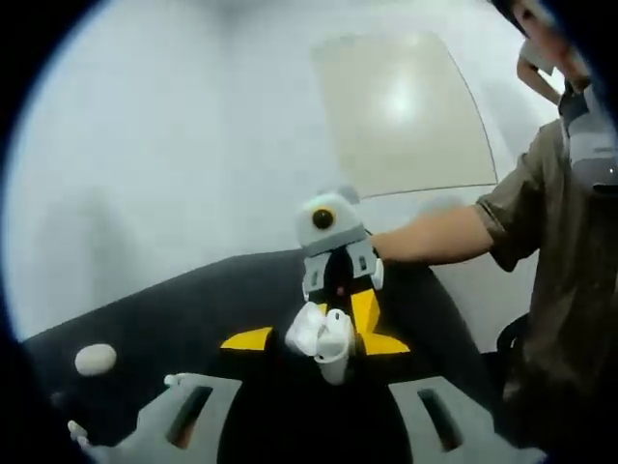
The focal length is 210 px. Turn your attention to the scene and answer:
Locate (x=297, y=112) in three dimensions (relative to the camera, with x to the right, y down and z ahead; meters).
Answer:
(-0.070, -0.469, 0.660)

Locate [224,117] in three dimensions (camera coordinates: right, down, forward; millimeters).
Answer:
(-415, -544, 737)

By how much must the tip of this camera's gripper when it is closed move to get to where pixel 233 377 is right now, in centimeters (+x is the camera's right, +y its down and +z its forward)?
(-3.0, 0.3, -6.4)

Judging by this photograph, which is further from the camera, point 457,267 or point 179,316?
point 457,267

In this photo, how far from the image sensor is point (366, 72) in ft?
1.85

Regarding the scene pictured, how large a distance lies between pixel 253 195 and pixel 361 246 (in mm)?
634

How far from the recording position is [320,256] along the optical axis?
0.803 feet

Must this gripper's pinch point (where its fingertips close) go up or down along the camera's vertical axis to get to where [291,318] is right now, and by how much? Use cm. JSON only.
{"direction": "down", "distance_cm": 4.0}

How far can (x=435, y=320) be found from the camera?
0.504 ft

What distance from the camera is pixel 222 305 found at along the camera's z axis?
277 mm

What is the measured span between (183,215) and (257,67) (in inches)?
28.49

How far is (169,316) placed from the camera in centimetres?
24.1

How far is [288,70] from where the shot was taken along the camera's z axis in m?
0.63

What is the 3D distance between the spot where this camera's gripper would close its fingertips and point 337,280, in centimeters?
9.8

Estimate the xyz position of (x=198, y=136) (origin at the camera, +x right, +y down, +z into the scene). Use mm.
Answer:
(-469, -403, 641)

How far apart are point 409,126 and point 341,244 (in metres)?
0.59

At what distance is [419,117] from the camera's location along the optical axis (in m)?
0.56

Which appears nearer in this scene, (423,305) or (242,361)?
(242,361)

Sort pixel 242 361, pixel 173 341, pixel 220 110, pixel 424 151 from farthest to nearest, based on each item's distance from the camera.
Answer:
1. pixel 220 110
2. pixel 424 151
3. pixel 173 341
4. pixel 242 361

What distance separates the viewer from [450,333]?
128mm

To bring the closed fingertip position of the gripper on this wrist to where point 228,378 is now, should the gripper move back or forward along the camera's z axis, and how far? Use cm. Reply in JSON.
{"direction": "back", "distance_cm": 6.4}

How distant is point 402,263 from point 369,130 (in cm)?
51.7

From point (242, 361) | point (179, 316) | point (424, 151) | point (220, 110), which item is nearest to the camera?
point (242, 361)

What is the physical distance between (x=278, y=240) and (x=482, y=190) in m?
0.79

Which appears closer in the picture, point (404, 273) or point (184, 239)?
point (404, 273)

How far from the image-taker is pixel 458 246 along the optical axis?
0.851 feet

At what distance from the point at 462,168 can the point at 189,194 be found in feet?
3.17
